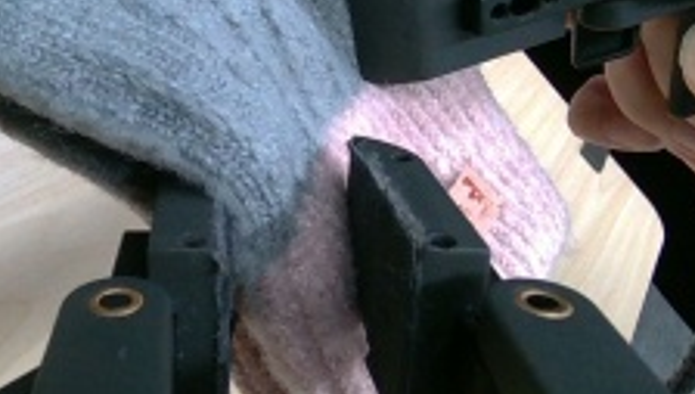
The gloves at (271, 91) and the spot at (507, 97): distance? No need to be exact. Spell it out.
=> eighteen inches
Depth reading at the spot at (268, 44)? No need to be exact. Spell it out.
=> four inches
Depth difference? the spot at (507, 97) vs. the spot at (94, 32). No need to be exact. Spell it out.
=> seventeen inches
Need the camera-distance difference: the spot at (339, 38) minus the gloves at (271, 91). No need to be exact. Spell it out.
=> one inch
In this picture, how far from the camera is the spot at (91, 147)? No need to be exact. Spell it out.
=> three inches
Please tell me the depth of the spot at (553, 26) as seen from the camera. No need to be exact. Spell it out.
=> five inches
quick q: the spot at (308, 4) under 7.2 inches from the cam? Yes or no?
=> yes
